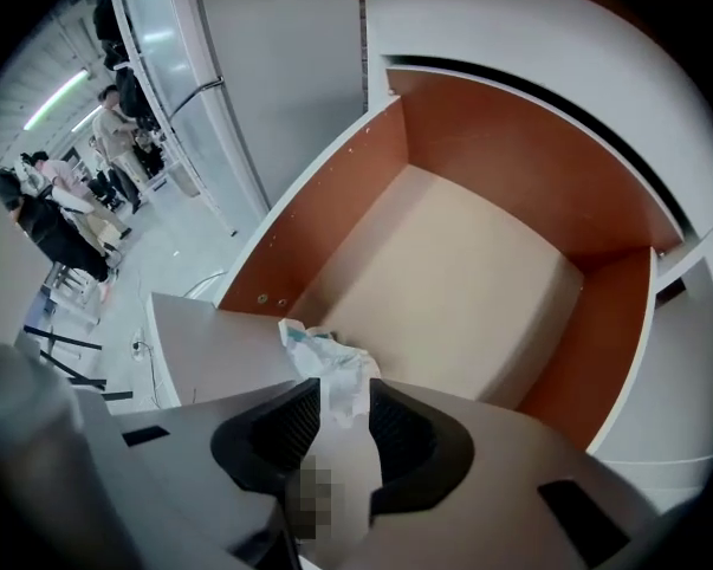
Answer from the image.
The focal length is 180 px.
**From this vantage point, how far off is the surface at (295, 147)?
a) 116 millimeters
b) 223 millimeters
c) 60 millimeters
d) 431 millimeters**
d) 431 millimeters

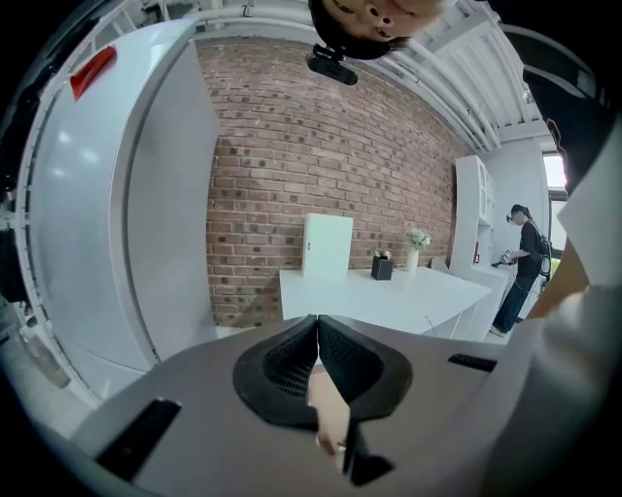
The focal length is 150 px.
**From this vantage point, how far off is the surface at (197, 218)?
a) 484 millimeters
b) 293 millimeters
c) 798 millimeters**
a) 484 millimeters

